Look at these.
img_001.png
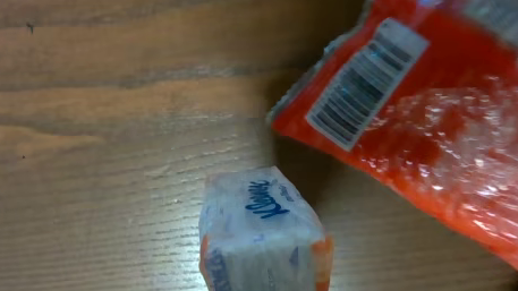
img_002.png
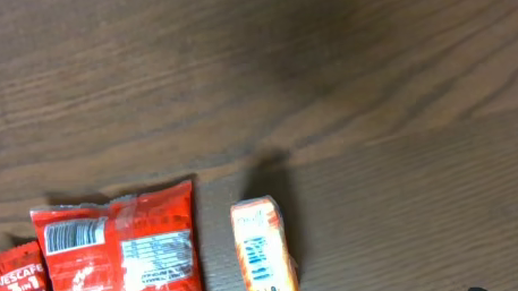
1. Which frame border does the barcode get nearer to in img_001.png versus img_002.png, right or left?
right
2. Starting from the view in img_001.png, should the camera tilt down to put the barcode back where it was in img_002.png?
no
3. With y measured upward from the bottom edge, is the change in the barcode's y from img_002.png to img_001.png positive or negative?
positive
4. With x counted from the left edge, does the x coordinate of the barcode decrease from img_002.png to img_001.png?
no
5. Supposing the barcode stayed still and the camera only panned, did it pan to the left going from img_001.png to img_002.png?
no
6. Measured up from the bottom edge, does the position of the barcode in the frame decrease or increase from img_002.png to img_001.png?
increase
